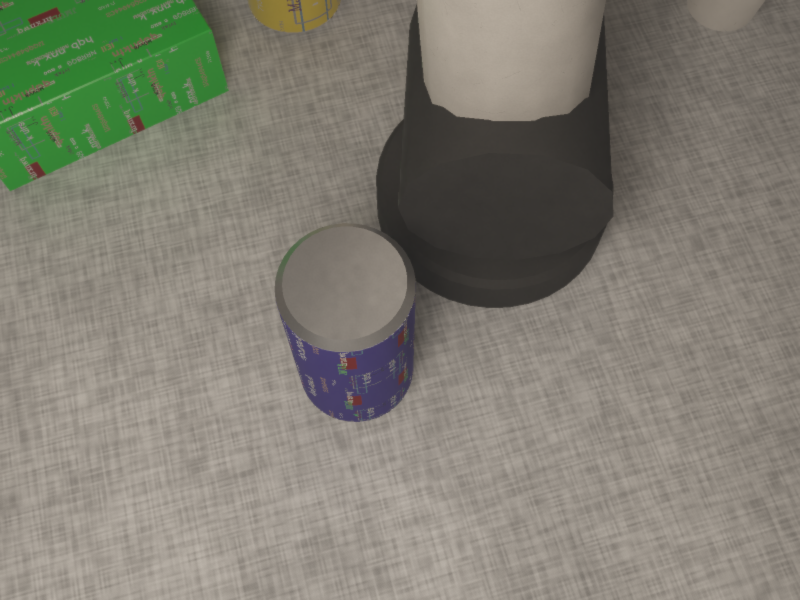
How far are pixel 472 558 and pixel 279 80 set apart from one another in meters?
0.34

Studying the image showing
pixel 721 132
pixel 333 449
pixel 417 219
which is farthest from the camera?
pixel 721 132

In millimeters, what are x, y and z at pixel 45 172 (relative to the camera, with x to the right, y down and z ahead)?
(-228, -82, 580)

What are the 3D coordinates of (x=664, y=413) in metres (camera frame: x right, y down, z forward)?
(0.152, 0.065, 0.518)

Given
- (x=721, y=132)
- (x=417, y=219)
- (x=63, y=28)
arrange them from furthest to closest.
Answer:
(x=721, y=132), (x=63, y=28), (x=417, y=219)

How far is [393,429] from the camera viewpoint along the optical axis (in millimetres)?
514

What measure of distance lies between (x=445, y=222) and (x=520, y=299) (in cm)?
8.6

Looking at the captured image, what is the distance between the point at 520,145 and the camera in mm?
412

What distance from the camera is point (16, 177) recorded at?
1.870ft

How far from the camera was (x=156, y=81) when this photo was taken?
1.854 ft

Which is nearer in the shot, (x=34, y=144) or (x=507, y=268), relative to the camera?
(x=507, y=268)

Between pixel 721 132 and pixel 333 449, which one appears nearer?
pixel 333 449

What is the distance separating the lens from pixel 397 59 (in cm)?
62.0

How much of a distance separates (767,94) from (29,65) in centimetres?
47.5

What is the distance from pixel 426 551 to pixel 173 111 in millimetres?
327

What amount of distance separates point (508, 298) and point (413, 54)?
0.490 ft

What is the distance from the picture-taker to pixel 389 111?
603 millimetres

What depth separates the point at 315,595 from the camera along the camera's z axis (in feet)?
1.57

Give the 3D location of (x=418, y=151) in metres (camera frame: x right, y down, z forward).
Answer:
(0.009, -0.072, 0.440)

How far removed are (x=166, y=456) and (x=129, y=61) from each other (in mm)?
237

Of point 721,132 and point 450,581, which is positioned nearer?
point 450,581

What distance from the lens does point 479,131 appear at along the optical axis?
0.42m

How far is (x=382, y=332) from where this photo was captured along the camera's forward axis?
409 mm
